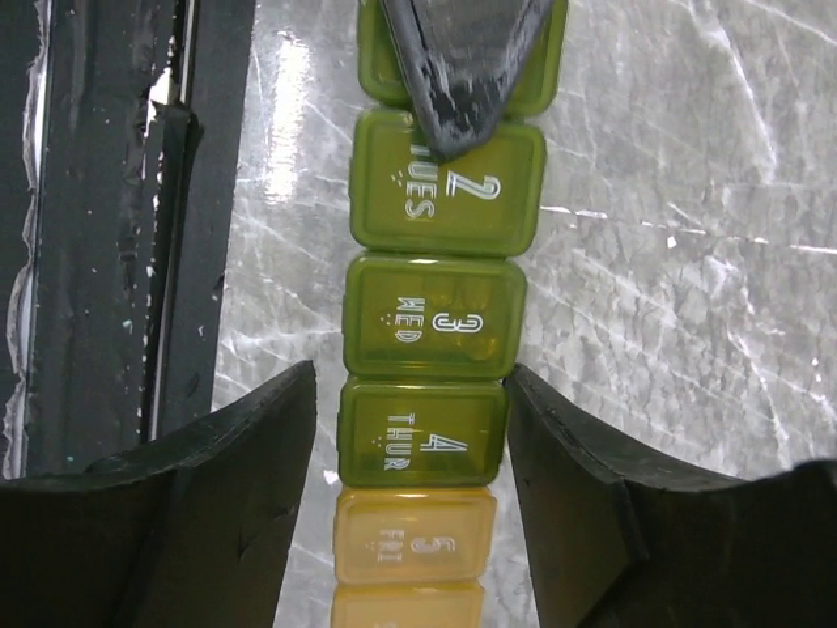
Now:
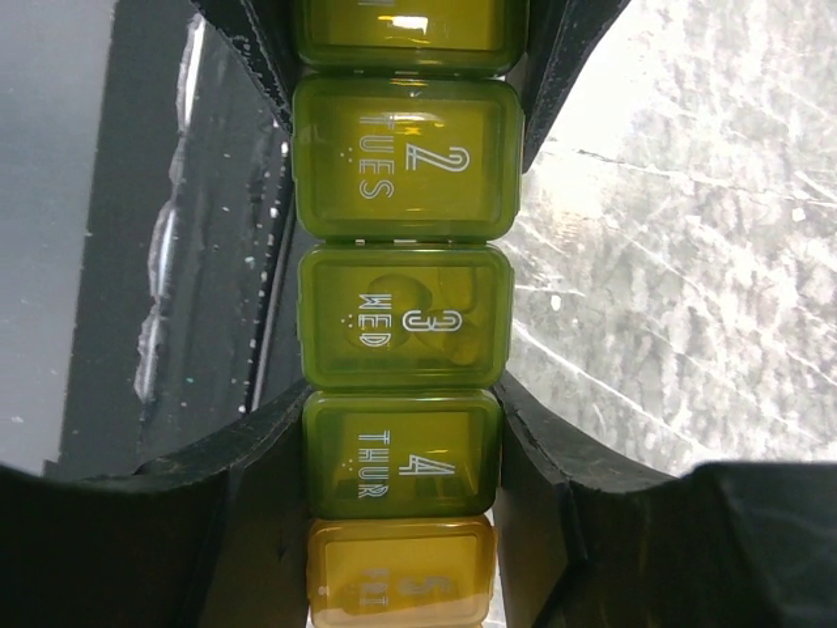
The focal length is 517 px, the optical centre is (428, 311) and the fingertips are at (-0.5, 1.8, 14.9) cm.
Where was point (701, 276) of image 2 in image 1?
[590, 306]
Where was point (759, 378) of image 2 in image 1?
[648, 398]
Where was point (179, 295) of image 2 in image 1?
[48, 368]
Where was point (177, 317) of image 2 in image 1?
[47, 392]
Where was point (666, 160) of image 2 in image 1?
[549, 196]
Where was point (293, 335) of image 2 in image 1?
[189, 394]
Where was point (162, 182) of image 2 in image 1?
[15, 246]
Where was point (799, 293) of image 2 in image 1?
[677, 315]
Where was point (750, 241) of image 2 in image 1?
[631, 269]
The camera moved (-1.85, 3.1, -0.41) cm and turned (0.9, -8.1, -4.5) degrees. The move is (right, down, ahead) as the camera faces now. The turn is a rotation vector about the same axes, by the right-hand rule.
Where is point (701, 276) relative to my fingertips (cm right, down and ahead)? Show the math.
Same point in image 1: (590, 306)
Lens distortion: small
Corrected for the turn = (590, 306) rotated by (-0.9, 8.1, 4.5) degrees = (674, 331)
Shift in y = 331 - 276 = 55 px
Pixels from centre = 331 - 311 = 20 px
Depth = (focal length * move down - pixels from centre * move ahead) / shift = (517 * 3.1 - 20 * (-0.41)) / 55 = (1602.7 - (-8.2)) / 55 = 1610.9 / 55 = 29.3 cm
Right of the camera ~ 15.7 cm
Down from the camera ~ -2.0 cm
Offset = (right, down, depth) - fingertips = (15.7, -2.0, 29.3) - (-0.5, 1.8, 14.9) = (16.2, -3.8, 14.4) cm
Between the fingers? no
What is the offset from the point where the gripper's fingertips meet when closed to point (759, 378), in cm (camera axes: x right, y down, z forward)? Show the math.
Same point in image 1: (648, 398)
Lens distortion: small
Corrected for the turn = (648, 398) rotated by (-0.9, 8.1, 4.5) degrees = (733, 435)
Shift in y = 435 - 378 = 57 px
Pixels from centre = 435 - 311 = 124 px
Depth = (focal length * move down - pixels from centre * move ahead) / shift = (517 * 3.1 - 124 * (-0.41)) / 57 = (1602.7 - (-50.84)) / 57 = 1653.54 / 57 = 29.0 cm
Right of the camera ~ 18.9 cm
Down from the camera ~ 3.8 cm
Offset = (right, down, depth) - fingertips = (18.9, 3.8, 29.0) - (-0.5, 1.8, 14.9) = (19.4, 2.0, 14.1) cm
Between the fingers? no
